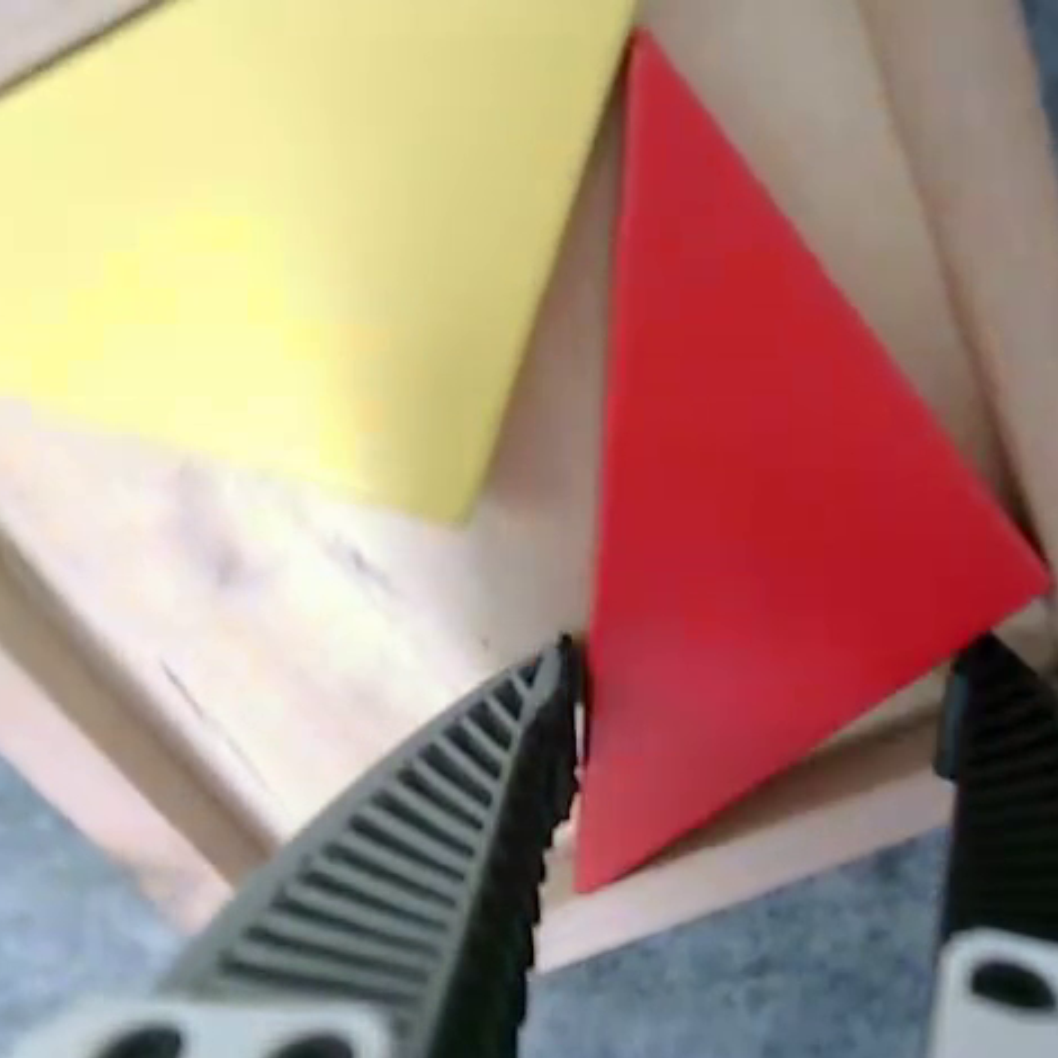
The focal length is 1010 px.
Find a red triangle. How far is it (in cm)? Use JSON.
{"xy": [807, 550], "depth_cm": 10.5}
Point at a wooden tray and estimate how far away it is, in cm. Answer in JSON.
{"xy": [196, 640], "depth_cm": 11.7}
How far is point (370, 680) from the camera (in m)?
0.120
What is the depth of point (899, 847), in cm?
13.7
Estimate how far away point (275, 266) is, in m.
0.089
